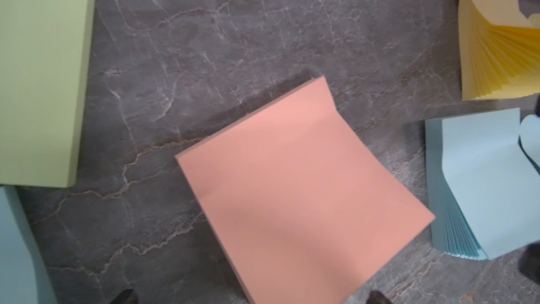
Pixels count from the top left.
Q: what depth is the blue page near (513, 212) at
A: 160 millimetres
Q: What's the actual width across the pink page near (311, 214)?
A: 77 millimetres
